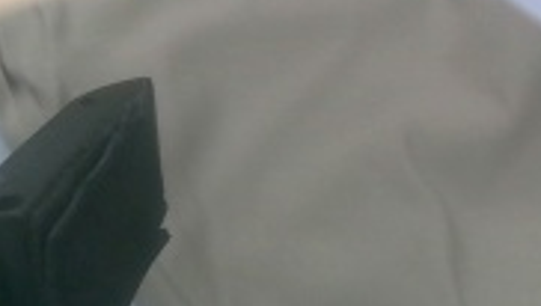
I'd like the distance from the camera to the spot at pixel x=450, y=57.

0.262 m

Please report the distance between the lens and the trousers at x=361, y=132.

0.237 m

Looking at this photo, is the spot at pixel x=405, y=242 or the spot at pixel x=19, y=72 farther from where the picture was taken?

the spot at pixel x=19, y=72

